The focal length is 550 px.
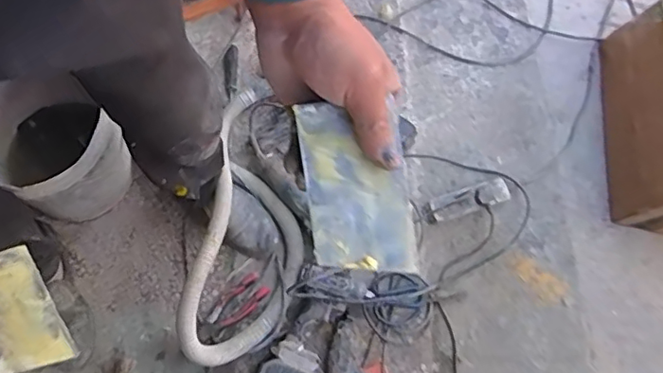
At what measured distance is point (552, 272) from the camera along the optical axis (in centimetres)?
116.0

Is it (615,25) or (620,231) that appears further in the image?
(615,25)

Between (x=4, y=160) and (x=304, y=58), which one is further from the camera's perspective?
(x=4, y=160)

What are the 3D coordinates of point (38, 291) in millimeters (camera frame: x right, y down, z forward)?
(-261, 93, 478)

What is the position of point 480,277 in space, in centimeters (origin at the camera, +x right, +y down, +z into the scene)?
(29.8, 18.3, 114.6)

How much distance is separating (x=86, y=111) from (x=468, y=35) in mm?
886

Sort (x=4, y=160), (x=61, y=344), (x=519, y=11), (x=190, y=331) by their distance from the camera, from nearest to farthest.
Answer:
(x=61, y=344), (x=190, y=331), (x=4, y=160), (x=519, y=11)

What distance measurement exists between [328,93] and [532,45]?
3.609 ft

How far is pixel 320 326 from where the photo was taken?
106.3 cm

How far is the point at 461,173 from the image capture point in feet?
3.970

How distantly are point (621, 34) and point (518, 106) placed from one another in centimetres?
29.4

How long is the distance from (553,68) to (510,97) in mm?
138

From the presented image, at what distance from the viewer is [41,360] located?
433 millimetres

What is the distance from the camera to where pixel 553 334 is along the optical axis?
1.122m

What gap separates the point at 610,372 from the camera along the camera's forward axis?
44.58 inches

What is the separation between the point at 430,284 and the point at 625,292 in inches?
16.21

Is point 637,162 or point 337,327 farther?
point 637,162

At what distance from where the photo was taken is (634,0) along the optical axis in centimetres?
146.5

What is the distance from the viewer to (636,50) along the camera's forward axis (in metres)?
1.264

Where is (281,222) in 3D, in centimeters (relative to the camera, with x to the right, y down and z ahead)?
(-10.2, 7.3, 111.5)

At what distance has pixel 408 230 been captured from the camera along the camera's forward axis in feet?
1.338

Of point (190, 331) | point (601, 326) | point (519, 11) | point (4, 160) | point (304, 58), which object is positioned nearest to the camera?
point (304, 58)

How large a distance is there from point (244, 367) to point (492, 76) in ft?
2.768
